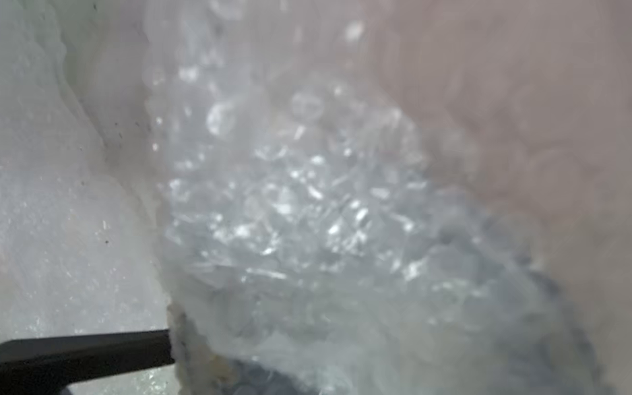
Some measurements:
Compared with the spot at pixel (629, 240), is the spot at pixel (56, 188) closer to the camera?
No
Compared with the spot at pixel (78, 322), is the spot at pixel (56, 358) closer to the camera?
Yes
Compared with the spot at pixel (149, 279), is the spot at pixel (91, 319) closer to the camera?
No
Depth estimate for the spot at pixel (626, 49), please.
10.0 cm
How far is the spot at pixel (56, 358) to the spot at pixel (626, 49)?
19.2 cm
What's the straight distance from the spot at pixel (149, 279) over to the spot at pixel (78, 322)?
10.2 cm
